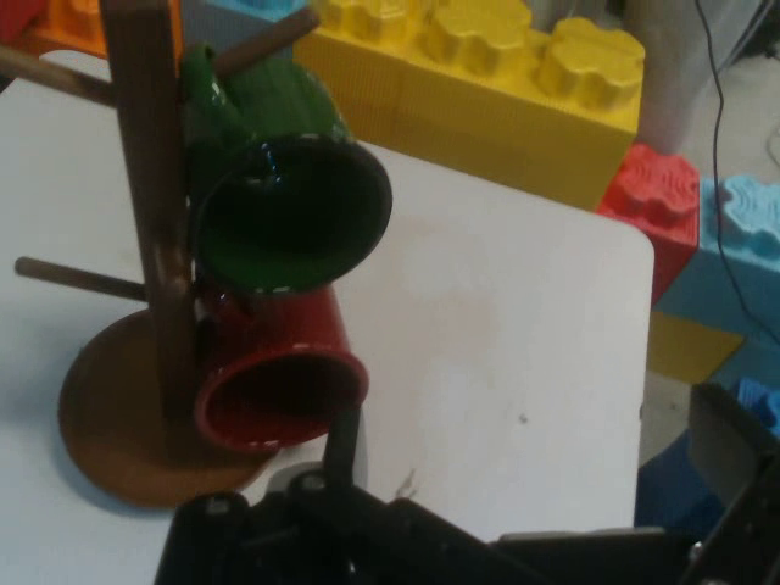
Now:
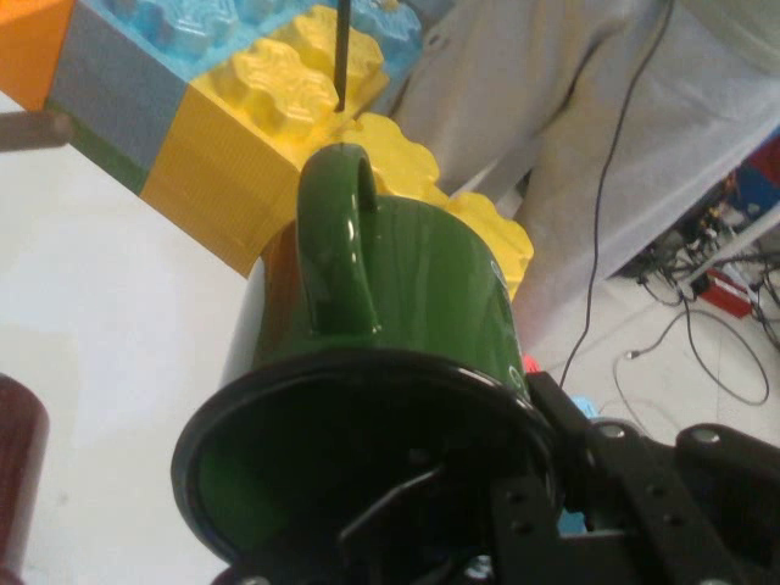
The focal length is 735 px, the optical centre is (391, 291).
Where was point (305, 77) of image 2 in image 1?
out of view
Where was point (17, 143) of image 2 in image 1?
[296, 33]
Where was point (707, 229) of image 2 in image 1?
out of view
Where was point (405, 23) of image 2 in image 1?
out of view
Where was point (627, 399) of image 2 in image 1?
out of view
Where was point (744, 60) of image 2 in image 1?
out of view
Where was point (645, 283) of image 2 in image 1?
[774, 54]
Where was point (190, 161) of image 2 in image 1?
hidden
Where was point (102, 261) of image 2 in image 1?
hidden
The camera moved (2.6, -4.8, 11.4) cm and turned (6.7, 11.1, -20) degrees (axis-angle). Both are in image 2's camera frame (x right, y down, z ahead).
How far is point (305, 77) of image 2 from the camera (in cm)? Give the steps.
Same point in image 1: out of view, so can't triangulate
Depth ≈ 88.3 cm
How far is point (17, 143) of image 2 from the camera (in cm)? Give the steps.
Same point in image 1: (296, 33)
Lens distortion: small
Corrected for the turn = (296, 33) rotated by (-6.7, -11.1, 20) degrees = (236, 77)
Shift in x = 236 - 17 = 219 px
Pixels from centre = 236 - 391 = -155 px
Depth = (focal length · move right - pixels from centre · move ahead) / shift = (735 · 2.6 - (-155) · 11.4) / 219 = (1911 - (-1767)) / 219 = 3678 / 219 = 16.8 cm
